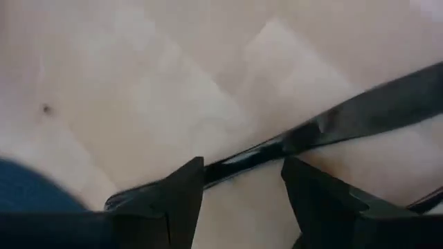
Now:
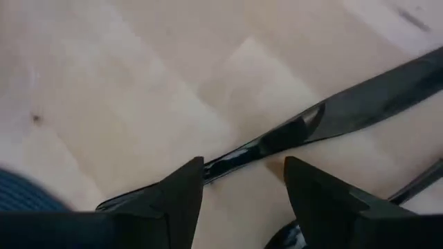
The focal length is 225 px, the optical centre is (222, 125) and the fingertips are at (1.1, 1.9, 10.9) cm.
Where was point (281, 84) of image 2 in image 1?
[307, 71]
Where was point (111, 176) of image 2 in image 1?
[124, 168]
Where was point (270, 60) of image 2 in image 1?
[296, 44]
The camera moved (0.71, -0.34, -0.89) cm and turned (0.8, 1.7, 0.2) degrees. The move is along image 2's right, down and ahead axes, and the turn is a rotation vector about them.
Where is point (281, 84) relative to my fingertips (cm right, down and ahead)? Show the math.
In image 1: (307, 71)
Lens distortion: small
Corrected for the turn = (307, 71) rotated by (-0.8, -1.7, -0.2) degrees = (299, 75)
Disparity in x = 299 - 281 = 18 px
Pixels from centre = 299 - 222 = 77 px
Depth = (focal length * move right - pixels from centre * move ahead) / disparity = (225 * 0.71 - 77 * (-0.89)) / 18 = (159.75 - (-68.53)) / 18 = 228.28 / 18 = 12.7 cm
Right of the camera = (x - centre x) * depth / focal length = (281 - 222) * 12.7 / 225 = 3.3 cm
Down from the camera = (y - centre y) * depth / focal length = (84 - 125) * 12.7 / 225 = -2.3 cm
Offset = (right, down, depth) - fingertips = (3.3, -2.3, 12.7) - (1.1, 1.9, 10.9) = (2.2, -4.2, 1.8) cm
Would closing now pinch that exact spot? no
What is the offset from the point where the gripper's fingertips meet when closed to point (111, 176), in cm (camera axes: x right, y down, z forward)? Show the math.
In image 1: (124, 168)
Lens distortion: small
Corrected for the turn = (124, 168) rotated by (-0.8, -1.7, -0.2) degrees = (116, 172)
Disparity in x = 116 - 111 = 5 px, too small to triangulate
Estimated depth ≈ 14.2 cm
Right of the camera = (x - centre x) * depth / focal length = (111 - 222) * 14.2 / 225 = -7.0 cm
Down from the camera = (y - centre y) * depth / focal length = (176 - 125) * 14.2 / 225 = 3.2 cm
Offset = (right, down, depth) - fingertips = (-7.0, 3.2, 14.2) - (1.1, 1.9, 10.9) = (-8.1, 1.3, 3.3) cm
Would closing now pinch that exact spot? no
